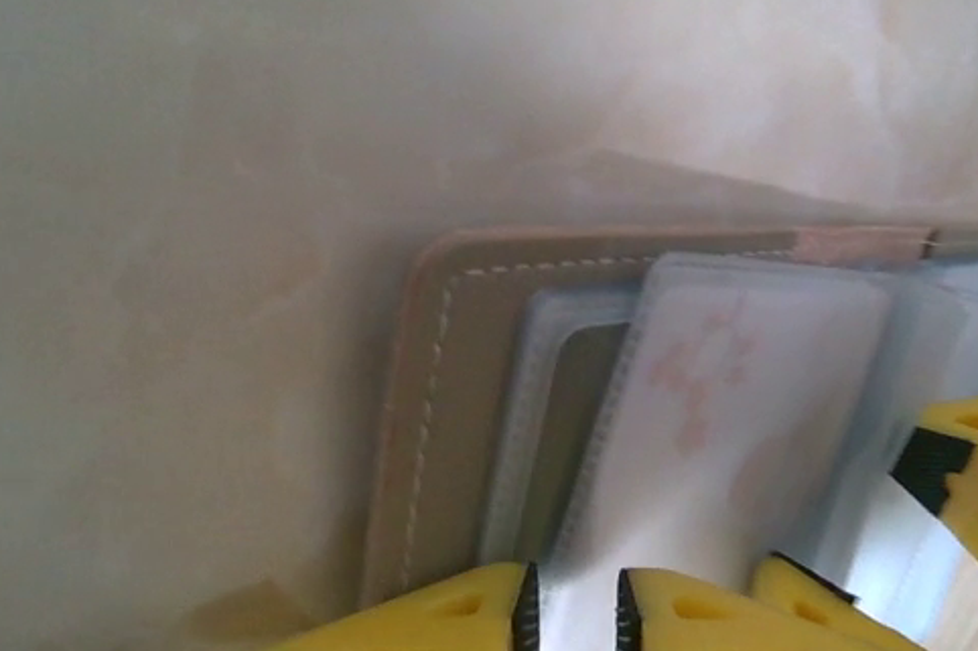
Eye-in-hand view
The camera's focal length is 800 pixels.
Prompt: Is the white credit card @ x=749, y=388 positioned to the left or right of the gripper in this frame?
1: left
2: right
Response: 2

Prompt: Up or down relative to the camera picture to get the arm pointing at the white credit card @ x=749, y=388?
1: up
2: down
Response: 1

Prompt: In gripper-forward terms, how far away is the white credit card @ x=749, y=388 from the tips?
Response: 3 centimeters

